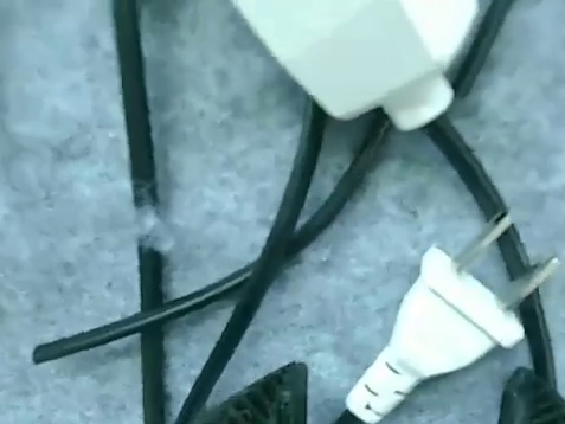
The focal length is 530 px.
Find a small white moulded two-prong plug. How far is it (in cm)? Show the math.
Location: (455, 316)
Opposite edges: (403, 300), (491, 349)
Span in pixels = √((491 − 403)² + (349 − 300)²) = 101 px
True span ≈ 2.3 cm
Depth = focal length × true span ÷ span in pixels = 530 × 2.3 ÷ 101 = 12.1 cm
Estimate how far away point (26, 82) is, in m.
0.132
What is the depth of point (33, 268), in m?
0.146
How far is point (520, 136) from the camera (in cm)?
12.0
